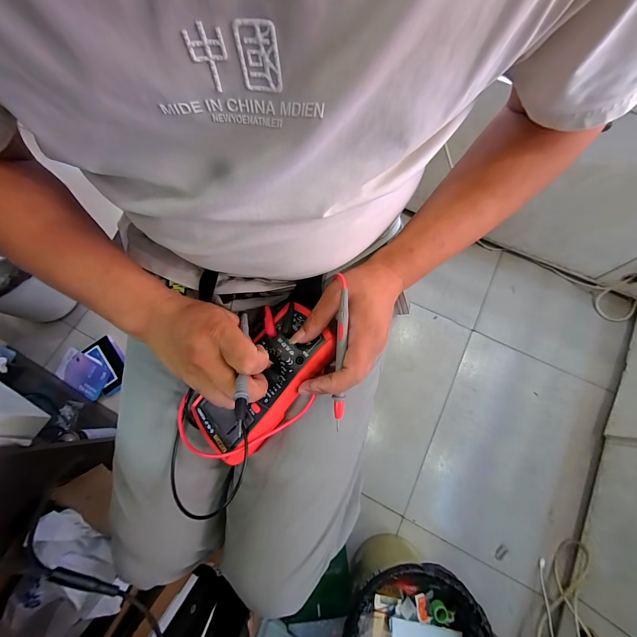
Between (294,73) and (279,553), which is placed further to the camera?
(279,553)

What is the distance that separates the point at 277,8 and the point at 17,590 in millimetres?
931

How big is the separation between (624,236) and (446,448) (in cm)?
72.6

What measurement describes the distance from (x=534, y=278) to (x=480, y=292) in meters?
0.178

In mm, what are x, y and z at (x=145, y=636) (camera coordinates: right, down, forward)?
(-316, 581, 543)

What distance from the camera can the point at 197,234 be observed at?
0.262 metres

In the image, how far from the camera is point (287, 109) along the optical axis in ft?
0.582

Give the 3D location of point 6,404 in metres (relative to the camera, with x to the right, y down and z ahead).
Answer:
(-0.551, 0.151, 0.525)

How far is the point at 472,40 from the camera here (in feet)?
0.506

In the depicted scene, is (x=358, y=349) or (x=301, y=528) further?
(x=301, y=528)

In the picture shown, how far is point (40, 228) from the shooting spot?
27.8cm

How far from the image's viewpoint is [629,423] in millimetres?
785

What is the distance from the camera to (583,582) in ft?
2.317

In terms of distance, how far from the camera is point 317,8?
5.41 inches

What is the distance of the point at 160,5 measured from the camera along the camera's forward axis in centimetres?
14.2

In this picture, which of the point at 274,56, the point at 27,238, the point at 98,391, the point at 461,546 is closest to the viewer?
the point at 274,56

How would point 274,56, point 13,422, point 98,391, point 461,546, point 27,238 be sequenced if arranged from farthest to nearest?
point 98,391 > point 461,546 > point 13,422 > point 27,238 > point 274,56

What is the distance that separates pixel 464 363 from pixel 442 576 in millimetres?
552

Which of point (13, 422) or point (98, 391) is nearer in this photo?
point (13, 422)

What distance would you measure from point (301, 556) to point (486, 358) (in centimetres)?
82.5

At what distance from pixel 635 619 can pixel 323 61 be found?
3.546 feet

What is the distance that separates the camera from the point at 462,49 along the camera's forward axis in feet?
0.515

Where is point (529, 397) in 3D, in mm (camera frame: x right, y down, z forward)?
(635, 237, 893)
